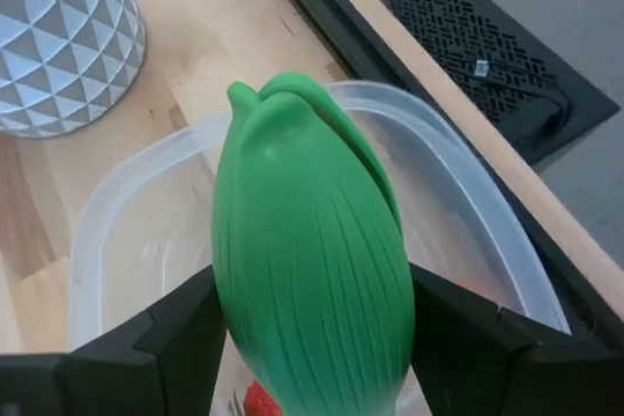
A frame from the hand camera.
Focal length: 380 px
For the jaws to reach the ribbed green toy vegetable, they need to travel 4 millimeters left, 27 millimeters up and 30 millimeters back.
